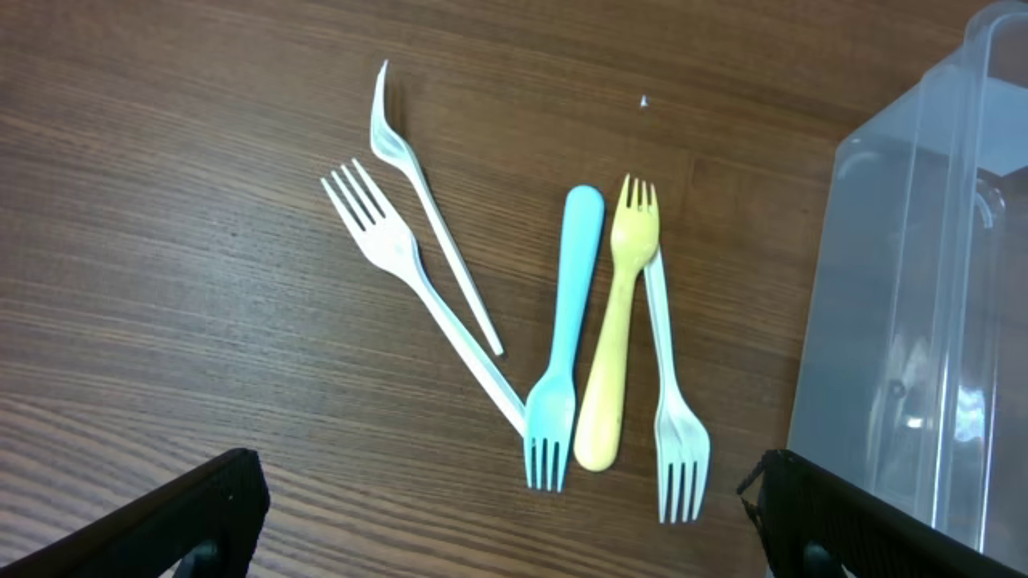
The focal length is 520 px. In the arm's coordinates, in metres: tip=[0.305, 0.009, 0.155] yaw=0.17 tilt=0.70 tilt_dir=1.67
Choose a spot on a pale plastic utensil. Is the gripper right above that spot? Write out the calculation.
Pale plastic utensil: at (551, 398)
Where the gripper would land: (492, 439)
Offset right in the image: about 0.029 m
Offset up in the image: about 0.019 m
Image right, in the arm's axes = (cos(yaw), sin(yaw)) = (cos(0.17), sin(0.17)) = (0.986, 0.169)
Image up, in the arm's axes = (-sin(yaw), cos(yaw)) = (-0.169, 0.986)
Move = offset right * image right + offset up * image up = 0.029 * (0.986, 0.169) + 0.019 * (-0.169, 0.986) = (0.025, 0.024) m
New position = tip + move = (0.305, 0.009) + (0.025, 0.024) = (0.330, 0.033) m
Length of the move = sqrt(0.025^2 + 0.024^2) = 0.035 m
Lined up (within 0.02 m)? 0.035 >= 0.02, so no
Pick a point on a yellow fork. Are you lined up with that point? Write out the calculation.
Yellow fork: at (636, 217)
Where the gripper would land: (492, 439)
Offset right in the image: about 0.076 m
Offset up in the image: about 0.117 m
Image right, in the arm's axes = (cos(yaw), sin(yaw)) = (cos(0.17), sin(0.17)) = (0.986, 0.169)
Image up, in the arm's axes = (-sin(yaw), cos(yaw)) = (-0.169, 0.986)
Move = offset right * image right + offset up * image up = 0.076 * (0.986, 0.169) + 0.117 * (-0.169, 0.986) = (0.055, 0.128) m
New position = tip + move = (0.305, 0.009) + (0.055, 0.128) = (0.360, 0.137) m
Length of the move = sqrt(0.055^2 + 0.128^2) = 0.139 m
Lined up (within 0.02 m)? 0.139 >= 0.02, so no
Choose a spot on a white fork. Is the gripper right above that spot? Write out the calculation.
White fork: at (376, 225)
Where the gripper would land: (492, 439)
Offset right in the image: about -0.063 m
Offset up in the image: about 0.107 m
Image right, in the arm's axes = (cos(yaw), sin(yaw)) = (cos(0.17), sin(0.17)) = (0.986, 0.169)
Image up, in the arm's axes = (-sin(yaw), cos(yaw)) = (-0.169, 0.986)
Move = offset right * image right + offset up * image up = -0.063 * (0.986, 0.169) + 0.107 * (-0.169, 0.986) = (-0.080, 0.095) m
New position = tip + move = (0.305, 0.009) + (-0.080, 0.095) = (0.225, 0.104) m
Length of the move = sqrt((-0.080)^2 + 0.095^2) = 0.124 m
Lined up (within 0.02 m)? 0.124 >= 0.02, so no
